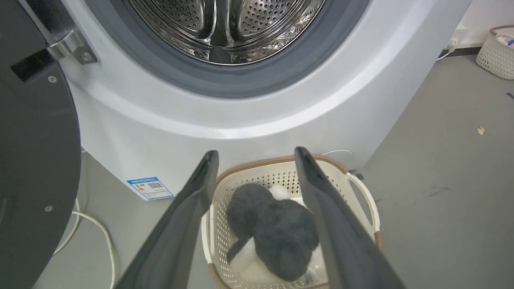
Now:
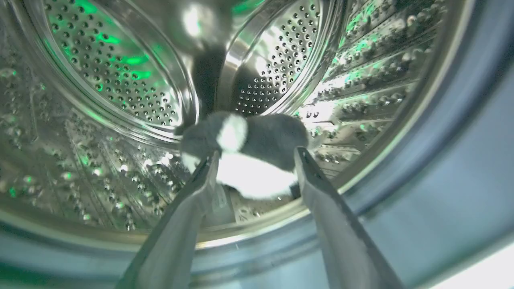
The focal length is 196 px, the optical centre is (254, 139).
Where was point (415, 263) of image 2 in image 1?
[301, 57]
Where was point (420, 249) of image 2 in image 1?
[304, 51]
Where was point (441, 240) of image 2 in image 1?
[312, 45]
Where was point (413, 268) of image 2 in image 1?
[300, 59]
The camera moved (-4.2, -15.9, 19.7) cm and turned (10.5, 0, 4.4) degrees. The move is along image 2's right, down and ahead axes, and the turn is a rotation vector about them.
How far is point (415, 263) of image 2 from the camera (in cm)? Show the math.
Match in image 1: (301, 57)
Lens distortion: too large to triangulate
Depth ≈ 12.5 cm
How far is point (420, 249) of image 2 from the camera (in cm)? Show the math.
Match in image 1: (304, 51)
Lens distortion: too large to triangulate
Depth ≈ 12.7 cm
